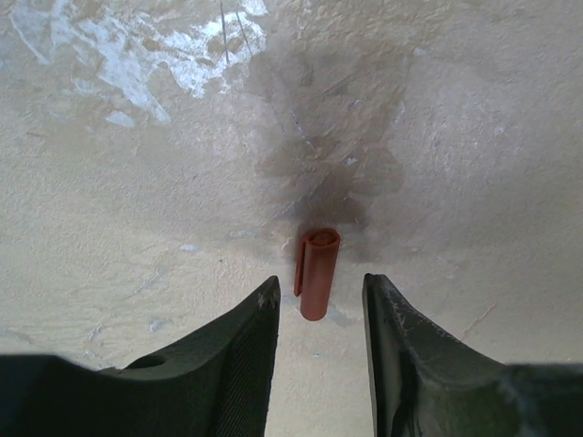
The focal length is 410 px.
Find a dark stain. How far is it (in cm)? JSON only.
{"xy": [332, 126], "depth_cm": 12.5}
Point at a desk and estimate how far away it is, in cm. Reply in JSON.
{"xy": [559, 154], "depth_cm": 13.0}
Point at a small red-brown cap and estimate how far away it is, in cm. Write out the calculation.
Location: (318, 258)
Opposite edges: (296, 269), (332, 276)
Size in the image = √((332 − 296)² + (276 − 269)²) = 37 px
Physical size ≈ 1.4 cm
Depth = focal length × physical size ÷ size in the image = 410 × 1.4 ÷ 37 = 15.5 cm
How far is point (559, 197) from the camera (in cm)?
14.0
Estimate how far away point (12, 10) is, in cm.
10.6
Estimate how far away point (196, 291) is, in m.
0.169
